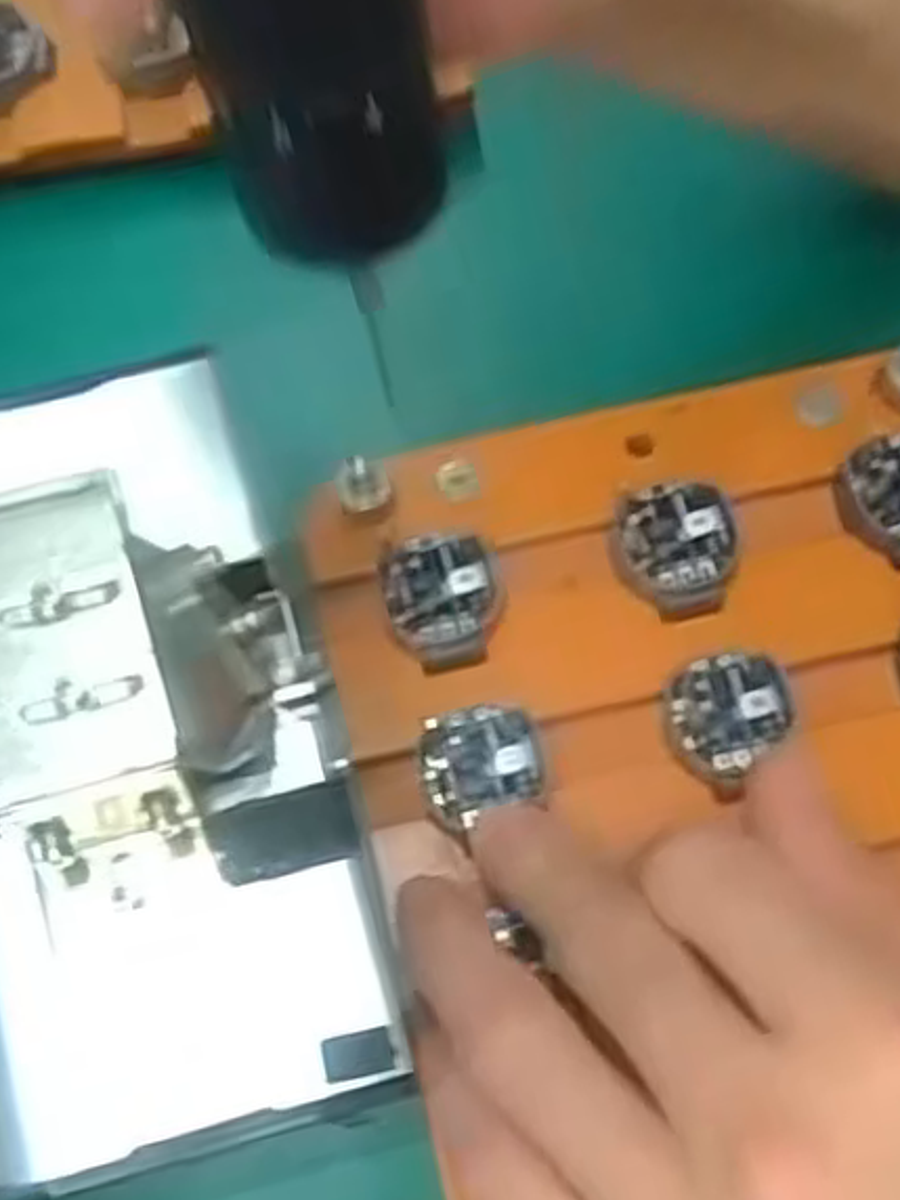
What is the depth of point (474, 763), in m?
0.259
